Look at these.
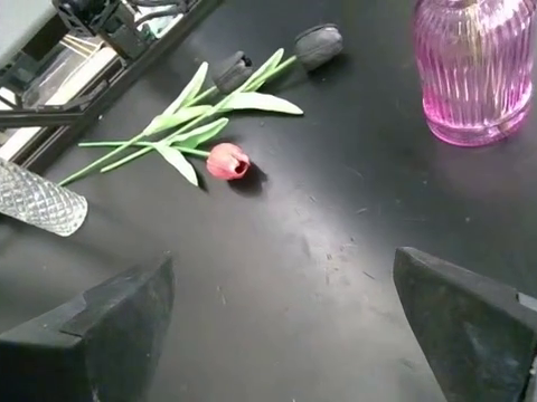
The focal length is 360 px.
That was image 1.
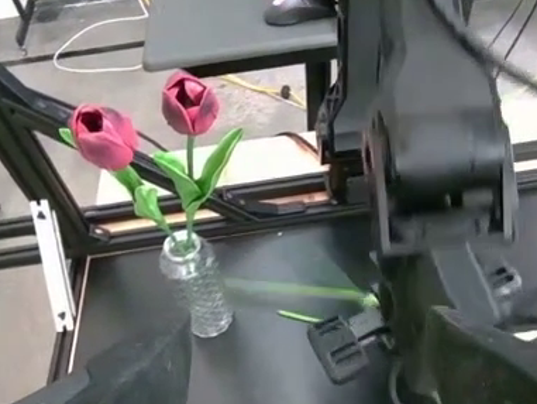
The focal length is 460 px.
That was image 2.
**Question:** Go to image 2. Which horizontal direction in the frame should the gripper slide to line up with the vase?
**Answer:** left

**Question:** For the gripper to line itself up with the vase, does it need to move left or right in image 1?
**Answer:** right

